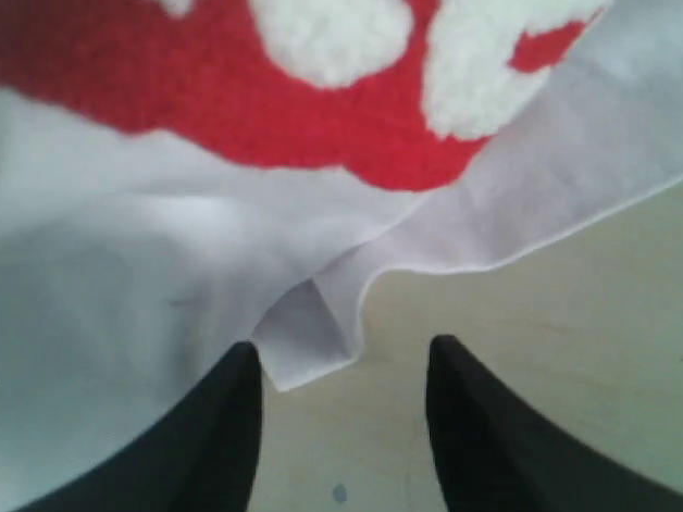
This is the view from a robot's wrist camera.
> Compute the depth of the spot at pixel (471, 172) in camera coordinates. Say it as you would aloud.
One hundred twenty-five millimetres.
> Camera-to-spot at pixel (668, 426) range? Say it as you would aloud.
One hundred eleven millimetres.
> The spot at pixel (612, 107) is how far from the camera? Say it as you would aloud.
One hundred thirteen millimetres.
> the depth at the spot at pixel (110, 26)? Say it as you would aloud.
Fifty-one millimetres.
